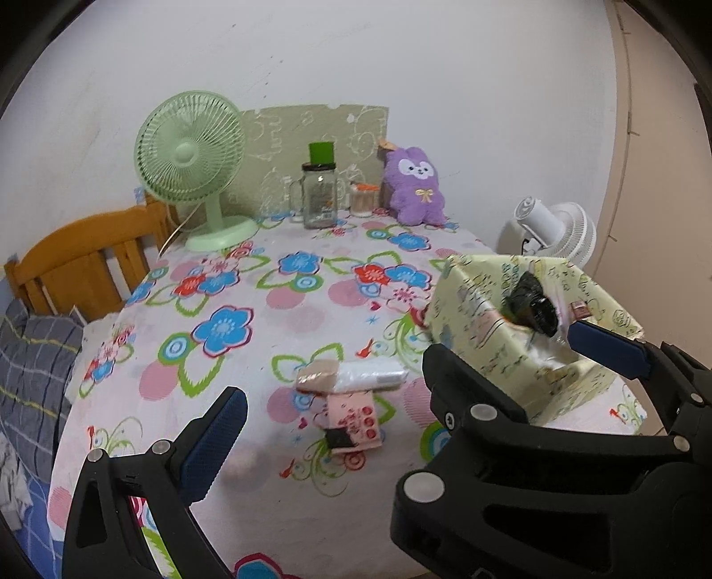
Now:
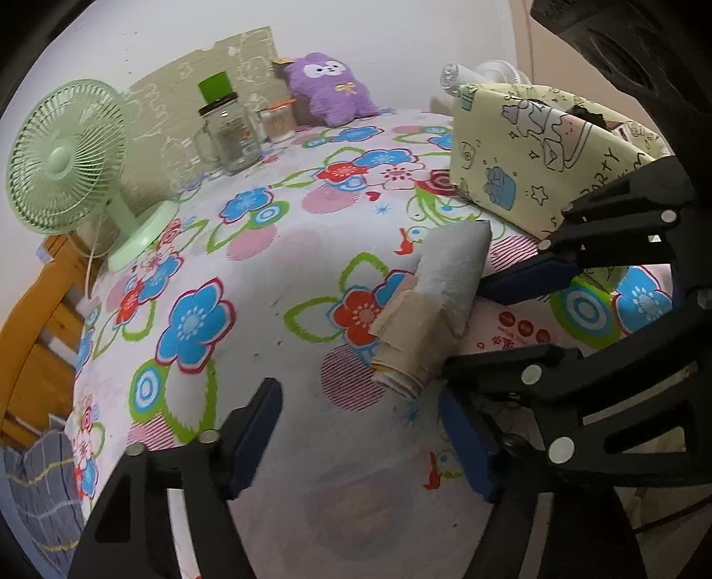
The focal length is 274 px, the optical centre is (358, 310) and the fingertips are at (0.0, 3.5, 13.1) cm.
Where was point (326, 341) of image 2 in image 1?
[284, 381]
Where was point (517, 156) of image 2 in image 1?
[458, 325]
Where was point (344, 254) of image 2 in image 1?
[327, 339]
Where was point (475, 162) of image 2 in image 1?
[439, 315]
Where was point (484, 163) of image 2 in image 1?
[443, 319]
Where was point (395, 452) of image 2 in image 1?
[278, 449]
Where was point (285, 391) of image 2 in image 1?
[249, 393]
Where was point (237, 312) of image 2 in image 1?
[251, 338]
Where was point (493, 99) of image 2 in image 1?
[458, 278]
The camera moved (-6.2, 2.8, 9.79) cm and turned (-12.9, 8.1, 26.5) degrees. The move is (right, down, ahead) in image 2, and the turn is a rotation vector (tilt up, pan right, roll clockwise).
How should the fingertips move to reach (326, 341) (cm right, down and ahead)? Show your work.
Match in image 1: (284, 381)
Lens distortion: small
Corrected for the turn = (284, 381) rotated by (12.9, -8.1, -26.5) degrees = (272, 355)
Parallax in x = 272 - 326 = -54 px
Pixels from centre = 272 - 358 = -86 px
Depth = (focal length * move right - pixels from centre * move ahead) / parallax = (274 * (-6.2) - (-86) * 9.79) / (-54) = (-1698.8 - (-841.94)) / (-54) = -856.86 / (-54) = 15.9 cm
Right of the camera = (x - centre x) * depth / focal length = (326 - 358) * 15.9 / 274 = -1.9 cm
Down from the camera = (y - centre y) * depth / focal length = (341 - 310) * 15.9 / 274 = 1.8 cm
From the fingertips = (right, down, depth) - fingertips = (-1.9, 1.8, 15.9) - (0.0, 3.5, 13.1) = (-1.9, -1.7, 2.8) cm
Would the fingertips close on that exact spot? no
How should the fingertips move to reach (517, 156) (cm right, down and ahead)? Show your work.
Match in image 1: (458, 325)
Lens distortion: too large to triangulate
Depth by eye: about 13.1 cm
Right of the camera: about 10.0 cm
Down from the camera: about -9.7 cm
From the fingertips = (right, down, depth) - fingertips = (10.0, -9.7, 13.1) - (0.0, 3.5, 13.1) = (10.0, -13.2, 0.0) cm
Would the fingertips close on that exact spot? no
